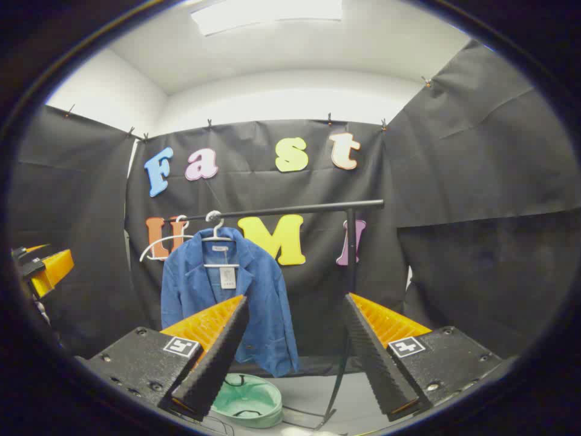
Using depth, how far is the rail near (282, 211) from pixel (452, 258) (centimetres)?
71.7 cm
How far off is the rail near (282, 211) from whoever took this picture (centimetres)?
44.8 cm
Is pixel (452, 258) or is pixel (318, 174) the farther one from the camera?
pixel (318, 174)
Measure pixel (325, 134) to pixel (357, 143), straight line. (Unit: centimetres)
21.8 cm
